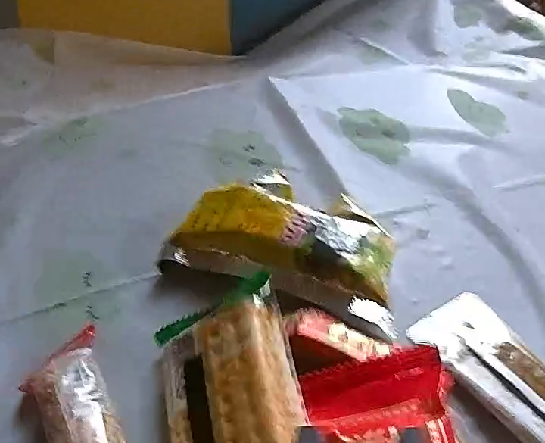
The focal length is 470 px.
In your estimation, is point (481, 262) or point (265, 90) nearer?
point (481, 262)

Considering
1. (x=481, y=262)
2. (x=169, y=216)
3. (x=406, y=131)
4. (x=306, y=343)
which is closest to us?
(x=306, y=343)

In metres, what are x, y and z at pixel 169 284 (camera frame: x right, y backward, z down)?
(-0.051, -0.223, 0.029)

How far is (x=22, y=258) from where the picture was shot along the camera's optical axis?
238mm

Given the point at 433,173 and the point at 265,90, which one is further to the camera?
the point at 265,90

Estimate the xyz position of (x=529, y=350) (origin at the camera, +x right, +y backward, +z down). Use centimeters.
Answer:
(11.8, -18.5, 5.7)

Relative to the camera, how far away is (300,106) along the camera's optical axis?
0.336 meters

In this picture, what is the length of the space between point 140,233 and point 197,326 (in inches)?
3.56

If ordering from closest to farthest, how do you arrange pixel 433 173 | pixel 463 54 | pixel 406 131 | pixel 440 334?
pixel 440 334 < pixel 433 173 < pixel 406 131 < pixel 463 54

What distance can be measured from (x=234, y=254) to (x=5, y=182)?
0.193m

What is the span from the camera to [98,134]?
1.048 feet

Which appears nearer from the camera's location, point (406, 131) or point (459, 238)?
point (459, 238)

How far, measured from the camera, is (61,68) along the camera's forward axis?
2.281 ft

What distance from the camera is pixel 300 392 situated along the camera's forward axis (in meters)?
0.155

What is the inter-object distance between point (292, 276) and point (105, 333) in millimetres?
91

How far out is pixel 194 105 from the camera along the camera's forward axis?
34.0cm

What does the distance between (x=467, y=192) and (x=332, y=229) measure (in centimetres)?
11.4

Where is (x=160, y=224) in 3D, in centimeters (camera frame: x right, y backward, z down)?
(-6.2, -25.3, 0.0)

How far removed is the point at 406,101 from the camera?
346 millimetres

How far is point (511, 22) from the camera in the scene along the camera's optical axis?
1.962ft

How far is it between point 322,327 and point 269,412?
53mm

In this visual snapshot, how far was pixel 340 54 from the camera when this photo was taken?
691 mm

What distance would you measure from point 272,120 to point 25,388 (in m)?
0.231
